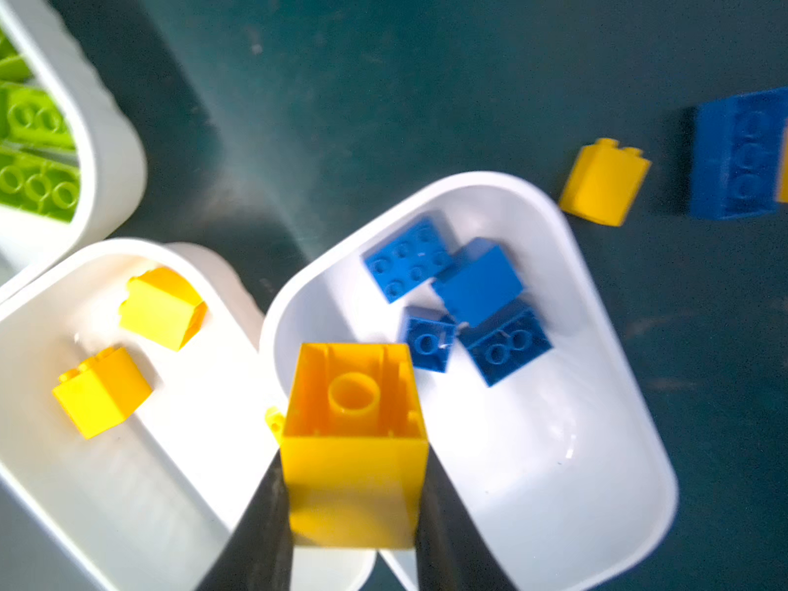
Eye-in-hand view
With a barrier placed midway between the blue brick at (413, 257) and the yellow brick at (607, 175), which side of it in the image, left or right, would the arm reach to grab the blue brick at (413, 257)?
left
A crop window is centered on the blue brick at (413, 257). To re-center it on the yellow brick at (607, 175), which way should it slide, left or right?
right
